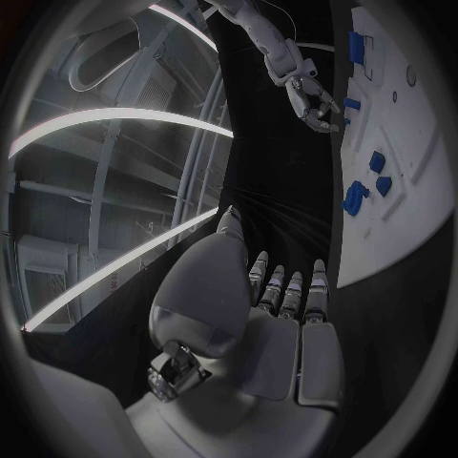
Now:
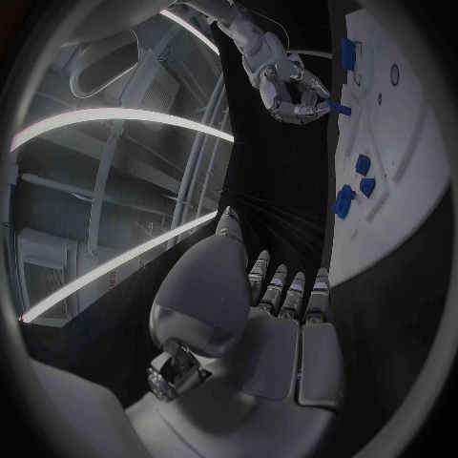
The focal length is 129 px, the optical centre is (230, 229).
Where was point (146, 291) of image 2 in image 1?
[149, 293]
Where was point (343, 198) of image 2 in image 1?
[355, 195]
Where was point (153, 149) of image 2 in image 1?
[151, 148]
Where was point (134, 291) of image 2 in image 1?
[136, 293]
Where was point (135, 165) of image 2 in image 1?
[133, 165]
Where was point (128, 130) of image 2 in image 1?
[125, 129]
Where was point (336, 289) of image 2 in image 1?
[346, 289]
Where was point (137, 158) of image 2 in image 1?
[136, 158]
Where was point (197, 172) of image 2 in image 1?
[196, 169]
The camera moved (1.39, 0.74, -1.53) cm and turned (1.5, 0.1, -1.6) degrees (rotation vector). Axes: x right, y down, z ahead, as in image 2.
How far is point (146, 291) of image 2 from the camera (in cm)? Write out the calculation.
Match in image 1: (149, 293)
Lens distortion: too large to triangulate
Depth by eye ≈ 71.7 cm
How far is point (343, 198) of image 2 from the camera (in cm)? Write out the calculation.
Match in image 1: (355, 195)
Lens distortion: too large to triangulate
Depth by eye ≈ 17.7 cm
